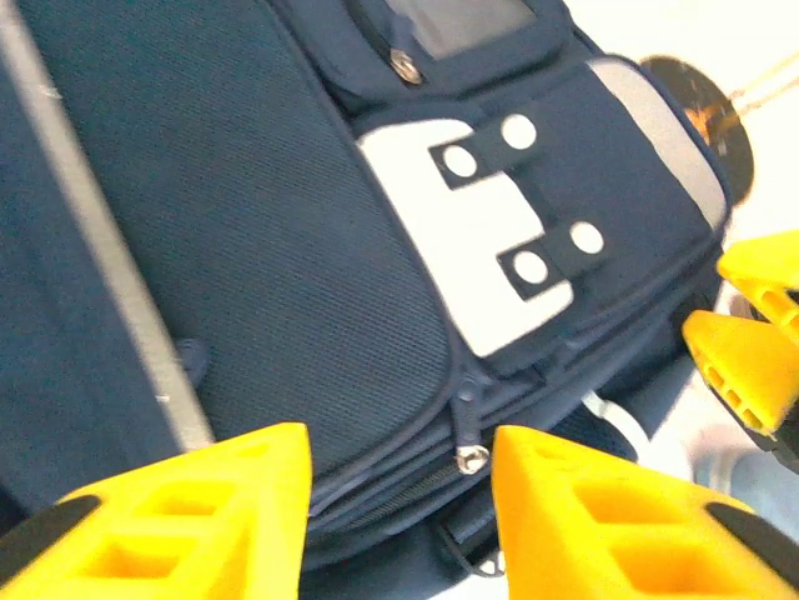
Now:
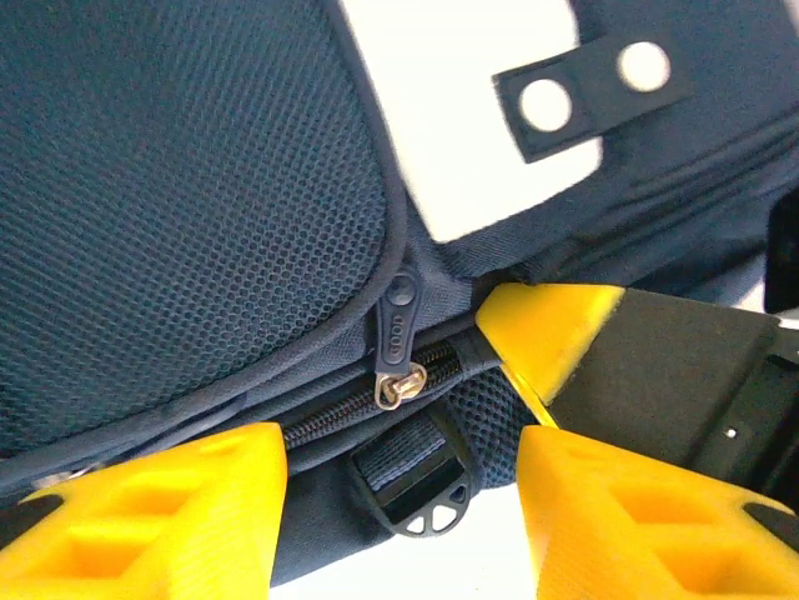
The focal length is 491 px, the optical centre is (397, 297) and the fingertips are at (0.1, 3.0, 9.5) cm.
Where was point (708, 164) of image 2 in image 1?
[648, 289]
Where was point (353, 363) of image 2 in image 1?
[444, 440]
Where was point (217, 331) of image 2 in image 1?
[359, 418]
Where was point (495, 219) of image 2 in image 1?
[512, 339]
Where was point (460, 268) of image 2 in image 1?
[497, 372]
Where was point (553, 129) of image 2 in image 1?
[539, 281]
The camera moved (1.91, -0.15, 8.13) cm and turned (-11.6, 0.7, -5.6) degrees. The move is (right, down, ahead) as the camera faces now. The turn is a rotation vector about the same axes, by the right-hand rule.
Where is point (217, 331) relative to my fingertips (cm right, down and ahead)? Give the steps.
In image 1: (359, 418)
Lens distortion: small
Without the rotation = (359, 418) rotated by (11.6, -0.7, 5.6) degrees = (348, 312)
Disparity in x = 348 - 217 = 131 px
Pixels from centre = 348 - 397 = -49 px
Depth = (focal length × move right - pixels from centre × move ahead) / disparity = (491 × 1.91 - (-49) × 8.13) / 131 = (937.81 - (-398.37)) / 131 = 1336.18 / 131 = 10.2 cm
Right of the camera = (x - centre x) × depth / focal length = (217 - 397) × 10.2 / 491 = -3.7 cm
Down from the camera = (y - centre y) × depth / focal length = (331 - 297) × 10.2 / 491 = 0.7 cm
Offset = (right, down, depth) - fingertips = (-3.7, 0.7, 10.2) - (0.1, 3.0, 9.5) = (-3.8, -2.3, 0.7) cm
If I closed now, would that point be between the fingertips? no
